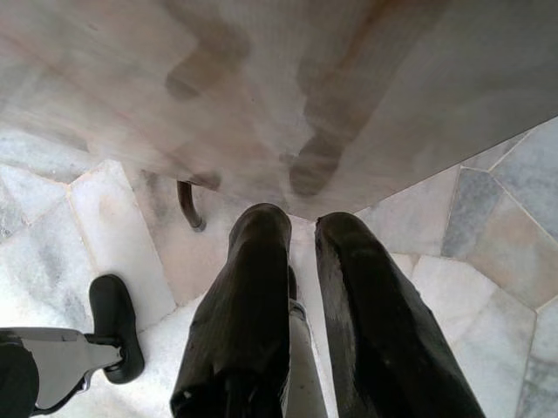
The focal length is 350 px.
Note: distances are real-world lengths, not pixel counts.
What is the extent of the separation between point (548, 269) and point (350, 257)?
2.371ft

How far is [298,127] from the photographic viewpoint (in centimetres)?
12.6

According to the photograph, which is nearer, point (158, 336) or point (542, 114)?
point (542, 114)

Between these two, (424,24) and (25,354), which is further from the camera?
(25,354)

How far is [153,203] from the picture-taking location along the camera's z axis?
637mm

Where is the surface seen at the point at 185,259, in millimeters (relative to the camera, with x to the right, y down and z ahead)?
(-168, 100, 634)

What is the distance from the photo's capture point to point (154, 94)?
0.123 metres

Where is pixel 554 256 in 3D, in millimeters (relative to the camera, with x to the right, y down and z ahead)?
(488, 94, 621)

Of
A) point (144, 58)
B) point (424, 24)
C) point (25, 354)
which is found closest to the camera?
point (424, 24)

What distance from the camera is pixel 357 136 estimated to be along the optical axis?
0.121 m

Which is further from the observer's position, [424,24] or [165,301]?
[165,301]

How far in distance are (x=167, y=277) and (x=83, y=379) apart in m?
0.200

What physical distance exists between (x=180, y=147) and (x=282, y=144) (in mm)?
67

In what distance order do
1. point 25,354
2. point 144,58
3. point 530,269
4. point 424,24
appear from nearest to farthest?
point 424,24 < point 144,58 < point 25,354 < point 530,269

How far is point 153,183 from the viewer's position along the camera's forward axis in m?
0.636

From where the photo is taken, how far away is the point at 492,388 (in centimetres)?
63.5

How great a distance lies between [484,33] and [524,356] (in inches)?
29.94

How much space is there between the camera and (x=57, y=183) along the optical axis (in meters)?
0.644

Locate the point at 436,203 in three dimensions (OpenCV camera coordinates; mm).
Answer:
(282, 0, 630)

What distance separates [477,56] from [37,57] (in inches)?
4.72

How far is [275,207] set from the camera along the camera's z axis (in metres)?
0.130

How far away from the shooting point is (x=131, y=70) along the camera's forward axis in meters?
0.105

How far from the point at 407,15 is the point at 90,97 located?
0.415 ft
